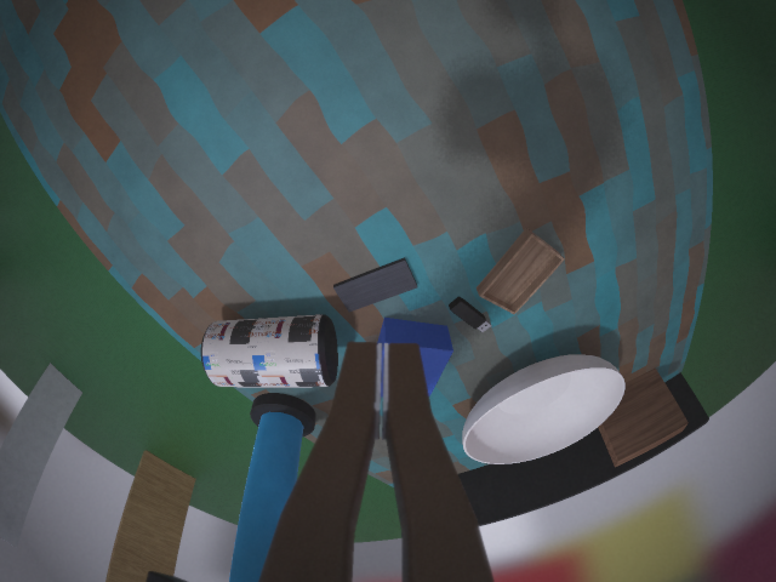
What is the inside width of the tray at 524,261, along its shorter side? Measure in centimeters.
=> 4.3
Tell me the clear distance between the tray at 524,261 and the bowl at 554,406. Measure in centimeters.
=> 6.8
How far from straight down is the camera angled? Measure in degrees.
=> 36
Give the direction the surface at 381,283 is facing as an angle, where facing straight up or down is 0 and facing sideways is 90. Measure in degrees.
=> 0
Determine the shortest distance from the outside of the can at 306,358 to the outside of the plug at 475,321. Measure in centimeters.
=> 11.1
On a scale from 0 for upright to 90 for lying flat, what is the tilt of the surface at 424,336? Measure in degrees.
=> 0
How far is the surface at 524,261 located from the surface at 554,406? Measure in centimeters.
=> 27.9
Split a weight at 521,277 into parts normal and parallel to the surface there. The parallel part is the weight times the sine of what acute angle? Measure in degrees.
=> 0
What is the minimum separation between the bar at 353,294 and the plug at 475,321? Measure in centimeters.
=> 3.9
